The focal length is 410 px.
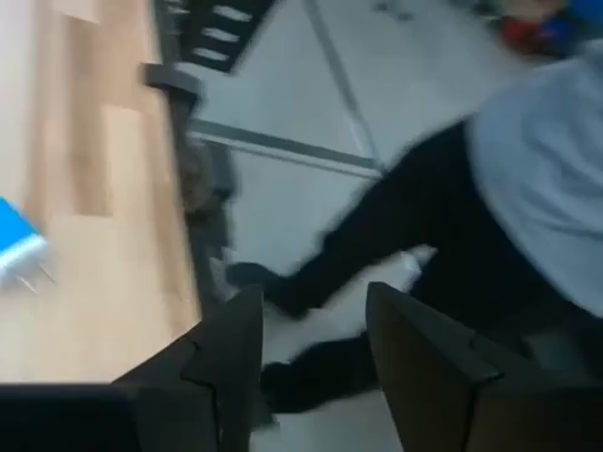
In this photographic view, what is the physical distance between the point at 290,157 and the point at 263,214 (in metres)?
0.326

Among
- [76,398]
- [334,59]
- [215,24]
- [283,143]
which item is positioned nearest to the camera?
[76,398]

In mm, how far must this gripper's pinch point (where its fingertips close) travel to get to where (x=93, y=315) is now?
211

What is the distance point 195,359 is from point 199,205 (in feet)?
0.854

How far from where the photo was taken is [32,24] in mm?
347

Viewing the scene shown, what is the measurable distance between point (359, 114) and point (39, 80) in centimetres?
173.3

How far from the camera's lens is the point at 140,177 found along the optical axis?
1.092 feet

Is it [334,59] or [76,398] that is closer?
[76,398]

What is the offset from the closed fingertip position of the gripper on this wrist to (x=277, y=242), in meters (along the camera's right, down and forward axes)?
(-0.085, 0.034, 1.188)

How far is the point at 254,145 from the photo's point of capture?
1458mm

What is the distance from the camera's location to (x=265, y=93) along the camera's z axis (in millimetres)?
1650

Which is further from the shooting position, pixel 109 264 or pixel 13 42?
pixel 13 42

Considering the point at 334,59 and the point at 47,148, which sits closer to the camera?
the point at 47,148

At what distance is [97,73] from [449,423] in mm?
402

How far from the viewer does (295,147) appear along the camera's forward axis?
1.588m

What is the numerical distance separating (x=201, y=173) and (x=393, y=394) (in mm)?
258

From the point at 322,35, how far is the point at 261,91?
758 millimetres

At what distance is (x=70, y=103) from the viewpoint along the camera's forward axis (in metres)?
0.328

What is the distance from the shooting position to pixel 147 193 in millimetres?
330

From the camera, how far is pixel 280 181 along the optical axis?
1451 millimetres

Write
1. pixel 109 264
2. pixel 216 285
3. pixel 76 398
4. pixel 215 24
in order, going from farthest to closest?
pixel 215 24 → pixel 216 285 → pixel 109 264 → pixel 76 398

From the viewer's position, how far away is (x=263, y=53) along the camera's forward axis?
1.782 metres

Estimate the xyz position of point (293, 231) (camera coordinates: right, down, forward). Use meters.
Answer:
(-0.030, 0.019, 1.365)

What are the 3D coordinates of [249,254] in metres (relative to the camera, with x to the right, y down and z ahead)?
(-0.158, 0.085, 1.214)

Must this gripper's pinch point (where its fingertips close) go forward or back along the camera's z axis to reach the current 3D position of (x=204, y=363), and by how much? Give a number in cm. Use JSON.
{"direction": "back", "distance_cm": 4.7}

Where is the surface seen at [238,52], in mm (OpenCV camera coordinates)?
(-114, -309, 718)

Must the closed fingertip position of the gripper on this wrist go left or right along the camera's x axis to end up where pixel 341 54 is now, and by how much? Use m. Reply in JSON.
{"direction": "right", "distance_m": 0.197}
